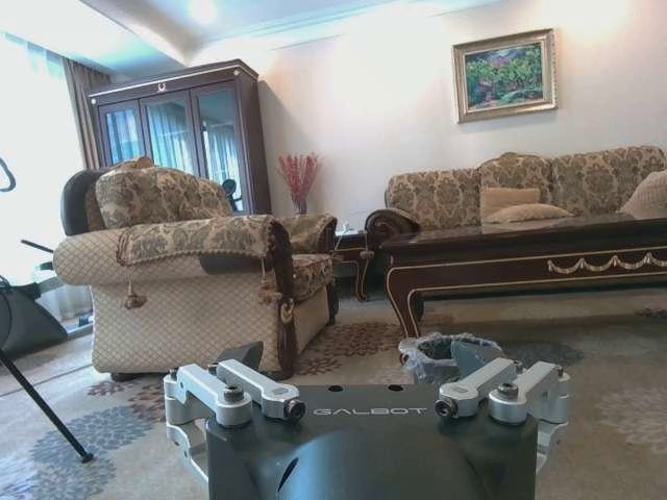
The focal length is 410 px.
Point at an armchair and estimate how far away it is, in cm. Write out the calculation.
Position in the image: (191, 281)
Edge pixels: (54, 265), (330, 270)
Span in the image = √((330 − 54)² + (270 − 265)²) = 276 px
Physical span ≈ 120.2 cm
Distance = focal length × physical span ÷ span in the image = 410 × 120.2 ÷ 276 = 178.6 cm
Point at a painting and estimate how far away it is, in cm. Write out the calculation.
Position in the image: (505, 73)
Edge pixels: (455, 82), (554, 68)
Span in the image = √((554 − 455)² + (82 − 68)²) = 100 px
Physical span ≈ 78.7 cm
Distance = focal length × physical span ÷ span in the image = 410 × 78.7 ÷ 100 = 322.7 cm
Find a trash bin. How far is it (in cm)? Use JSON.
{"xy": [441, 364], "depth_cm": 94.3}
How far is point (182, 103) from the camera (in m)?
3.64
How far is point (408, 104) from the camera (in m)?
3.64
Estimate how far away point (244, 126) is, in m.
3.56
